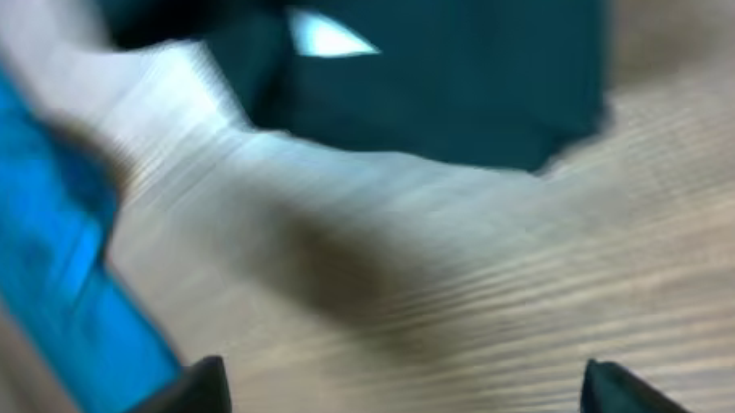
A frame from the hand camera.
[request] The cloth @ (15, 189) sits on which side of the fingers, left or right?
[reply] Compared with the jaws, the cloth @ (15, 189) is off to the left.
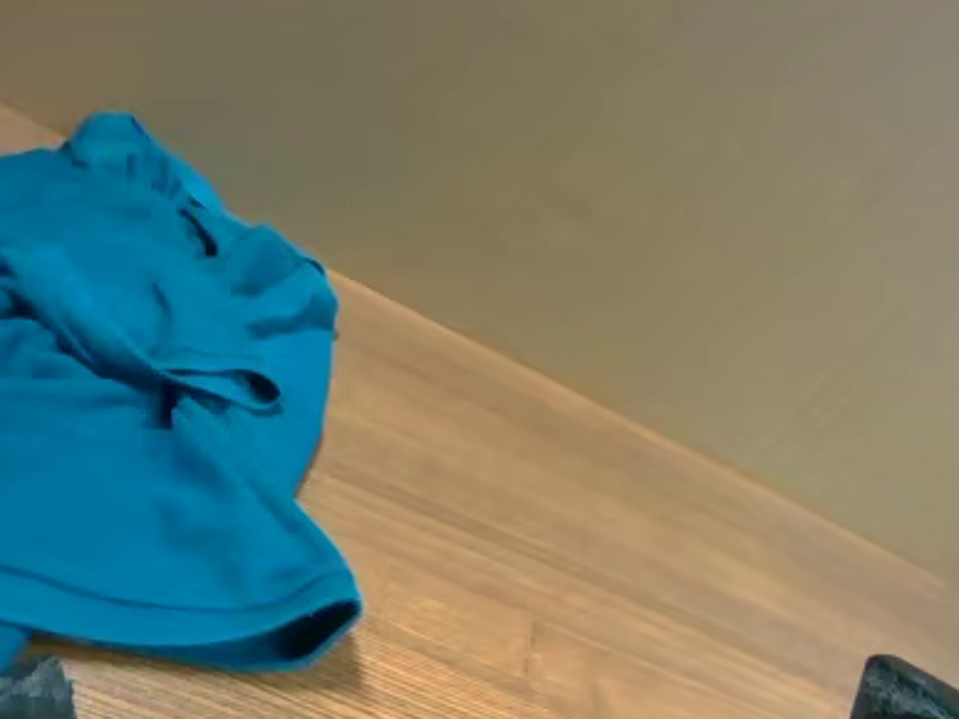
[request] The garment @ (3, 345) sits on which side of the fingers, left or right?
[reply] Compared with the jaws, the garment @ (3, 345) is off to the left.
